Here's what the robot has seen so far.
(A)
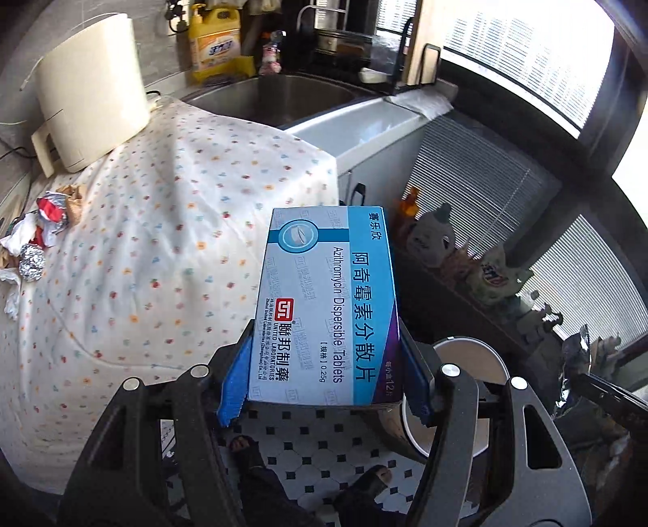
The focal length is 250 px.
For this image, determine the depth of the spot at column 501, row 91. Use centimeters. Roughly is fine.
42 cm
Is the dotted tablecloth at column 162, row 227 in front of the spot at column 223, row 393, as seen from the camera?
nope
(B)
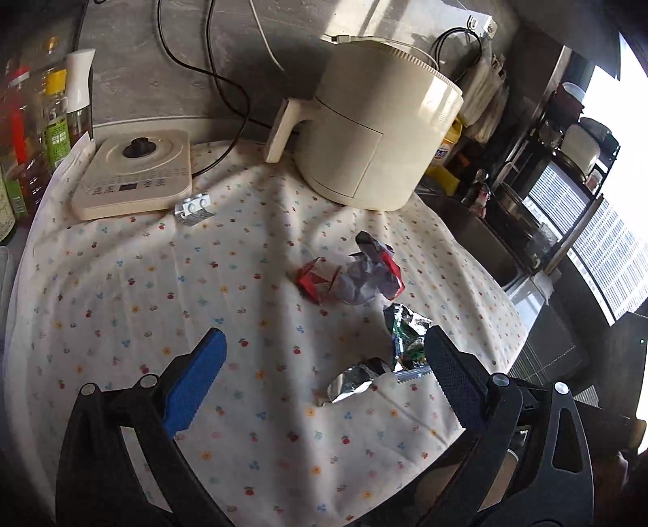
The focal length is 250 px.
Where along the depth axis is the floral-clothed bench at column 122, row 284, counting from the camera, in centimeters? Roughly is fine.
18 cm
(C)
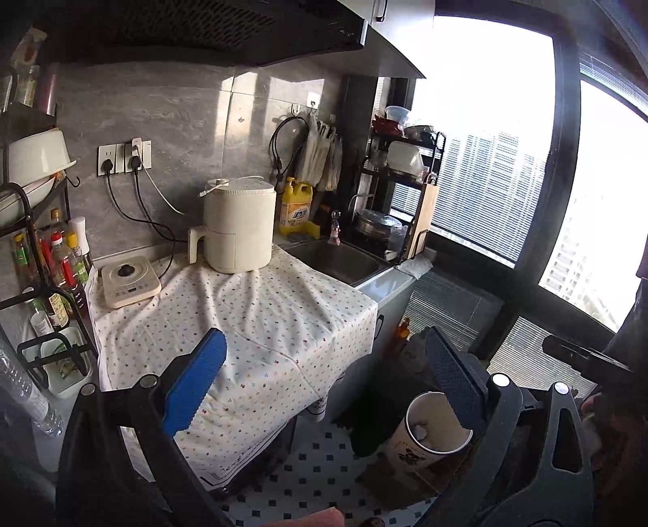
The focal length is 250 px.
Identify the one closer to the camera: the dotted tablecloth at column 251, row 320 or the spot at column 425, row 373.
the dotted tablecloth at column 251, row 320
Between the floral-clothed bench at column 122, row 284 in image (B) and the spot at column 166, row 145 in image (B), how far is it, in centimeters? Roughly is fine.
25 cm
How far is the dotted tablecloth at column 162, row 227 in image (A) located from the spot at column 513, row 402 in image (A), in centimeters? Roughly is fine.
27 cm
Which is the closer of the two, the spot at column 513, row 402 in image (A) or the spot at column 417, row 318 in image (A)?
the spot at column 513, row 402 in image (A)
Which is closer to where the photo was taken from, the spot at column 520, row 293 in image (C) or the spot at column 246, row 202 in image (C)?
the spot at column 246, row 202 in image (C)
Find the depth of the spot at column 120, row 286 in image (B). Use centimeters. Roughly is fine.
18 cm
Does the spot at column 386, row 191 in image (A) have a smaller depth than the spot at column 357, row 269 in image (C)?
yep
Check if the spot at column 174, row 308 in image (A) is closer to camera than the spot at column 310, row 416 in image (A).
yep
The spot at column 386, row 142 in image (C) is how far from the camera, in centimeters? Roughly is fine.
104 cm
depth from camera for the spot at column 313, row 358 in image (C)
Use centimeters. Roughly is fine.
52 cm
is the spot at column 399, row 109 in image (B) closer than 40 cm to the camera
yep
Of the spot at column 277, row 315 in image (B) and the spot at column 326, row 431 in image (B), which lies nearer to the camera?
the spot at column 326, row 431 in image (B)
